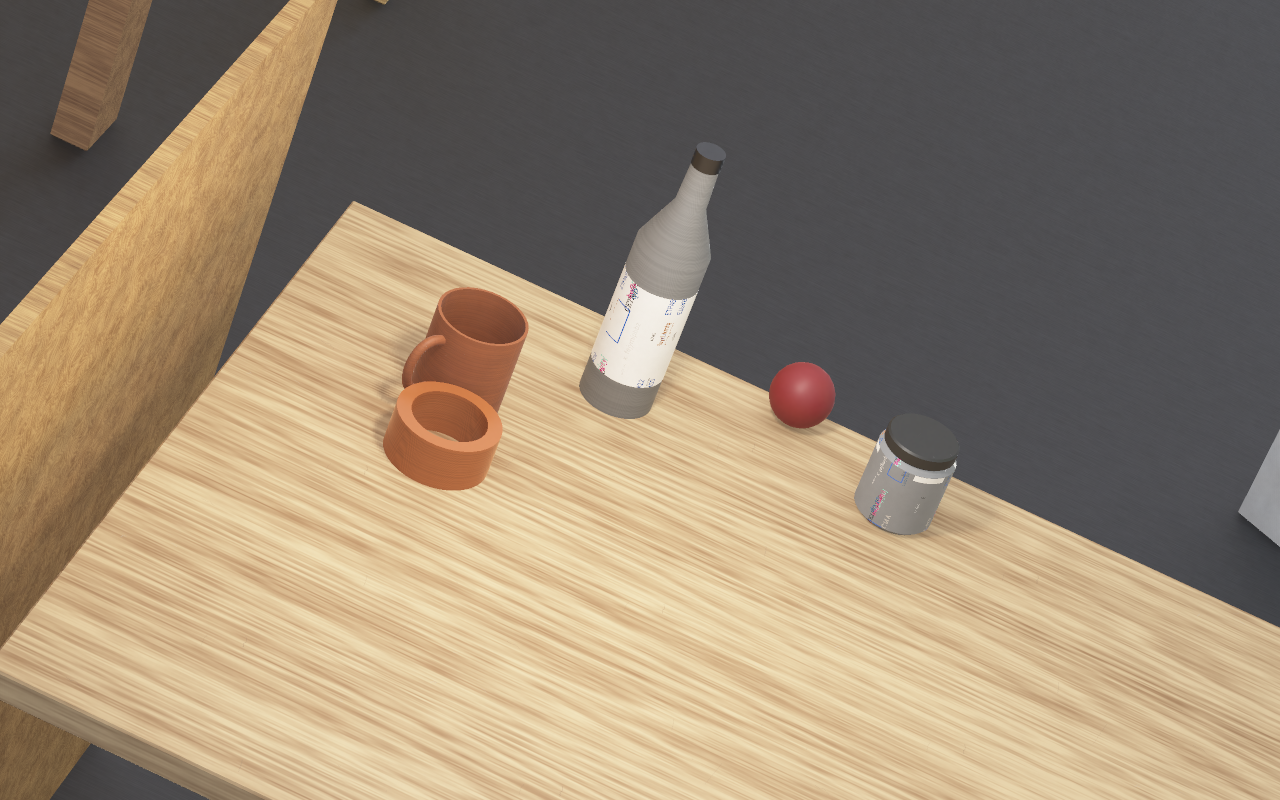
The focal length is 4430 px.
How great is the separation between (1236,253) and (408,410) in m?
2.729

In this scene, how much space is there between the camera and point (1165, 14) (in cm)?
720.9

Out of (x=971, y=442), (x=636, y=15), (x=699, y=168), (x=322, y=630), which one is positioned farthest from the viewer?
(x=636, y=15)

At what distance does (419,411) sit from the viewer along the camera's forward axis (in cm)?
423.2

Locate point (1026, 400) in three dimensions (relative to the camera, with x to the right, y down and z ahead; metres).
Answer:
(0.538, 0.001, 6.158)

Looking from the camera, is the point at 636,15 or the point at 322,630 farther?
the point at 636,15

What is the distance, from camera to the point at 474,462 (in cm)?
417.8

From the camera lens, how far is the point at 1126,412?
621.5cm

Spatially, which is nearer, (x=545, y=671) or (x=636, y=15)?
(x=545, y=671)

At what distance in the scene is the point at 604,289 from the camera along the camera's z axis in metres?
6.044

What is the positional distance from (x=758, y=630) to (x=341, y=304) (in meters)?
0.553

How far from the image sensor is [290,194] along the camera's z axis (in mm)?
5986

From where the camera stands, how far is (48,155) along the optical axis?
231.40 inches

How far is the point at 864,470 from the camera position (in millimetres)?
4374

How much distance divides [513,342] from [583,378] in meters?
0.164

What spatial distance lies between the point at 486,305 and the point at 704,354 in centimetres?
171.3

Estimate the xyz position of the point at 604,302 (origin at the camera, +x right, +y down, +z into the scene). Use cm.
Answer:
(-4.8, -13.3, 601.9)
